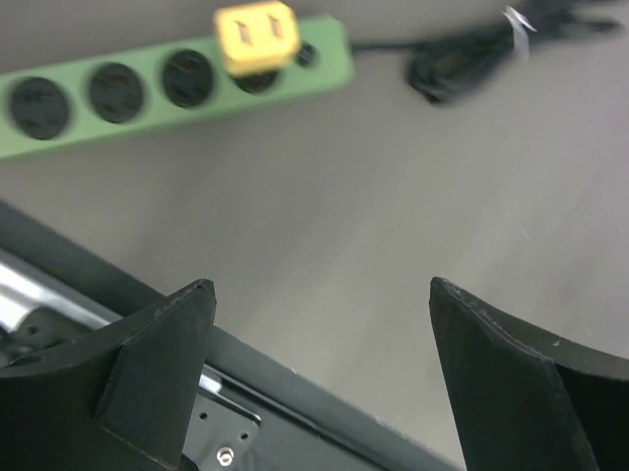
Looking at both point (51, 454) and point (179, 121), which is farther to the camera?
point (179, 121)

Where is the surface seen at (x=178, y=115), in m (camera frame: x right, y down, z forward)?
(-0.088, -0.078, 0.255)

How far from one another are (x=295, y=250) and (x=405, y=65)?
0.17 meters

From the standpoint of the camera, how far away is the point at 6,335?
0.28 meters

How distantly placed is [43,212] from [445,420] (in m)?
0.39

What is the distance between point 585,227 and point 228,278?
342 millimetres

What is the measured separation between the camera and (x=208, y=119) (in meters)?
0.29

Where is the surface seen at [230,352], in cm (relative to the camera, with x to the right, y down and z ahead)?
(-6.9, 9.7, 32.4)

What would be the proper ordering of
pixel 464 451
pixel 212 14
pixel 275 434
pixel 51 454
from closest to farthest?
pixel 51 454
pixel 464 451
pixel 212 14
pixel 275 434

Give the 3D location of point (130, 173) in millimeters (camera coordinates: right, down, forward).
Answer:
(-133, -45, 284)

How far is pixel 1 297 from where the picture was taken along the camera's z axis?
10.97 inches

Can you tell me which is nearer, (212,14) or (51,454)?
(51,454)

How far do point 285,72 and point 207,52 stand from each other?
2.03 inches

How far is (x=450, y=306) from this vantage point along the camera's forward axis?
4.87 inches

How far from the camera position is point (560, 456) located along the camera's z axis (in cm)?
6.8

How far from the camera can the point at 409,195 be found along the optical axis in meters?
0.33

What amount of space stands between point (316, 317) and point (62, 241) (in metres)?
0.20

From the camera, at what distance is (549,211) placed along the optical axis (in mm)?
365

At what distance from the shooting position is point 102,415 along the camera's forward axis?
75mm

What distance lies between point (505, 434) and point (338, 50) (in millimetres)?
253

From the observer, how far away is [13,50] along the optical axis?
0.844 feet

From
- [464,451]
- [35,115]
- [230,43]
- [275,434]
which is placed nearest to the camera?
[464,451]

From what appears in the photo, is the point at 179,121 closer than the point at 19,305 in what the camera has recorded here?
Yes
